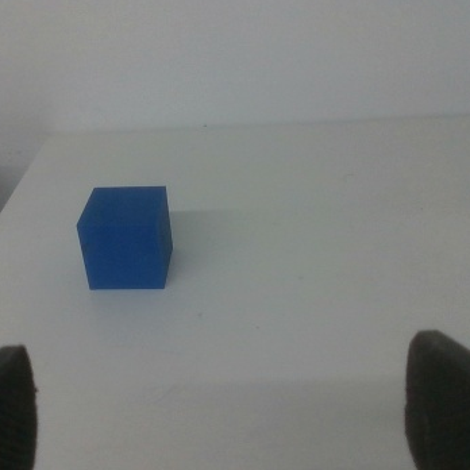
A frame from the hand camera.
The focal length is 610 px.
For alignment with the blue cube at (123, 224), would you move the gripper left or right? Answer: left
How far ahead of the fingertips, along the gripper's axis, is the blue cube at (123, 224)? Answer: 0.24m
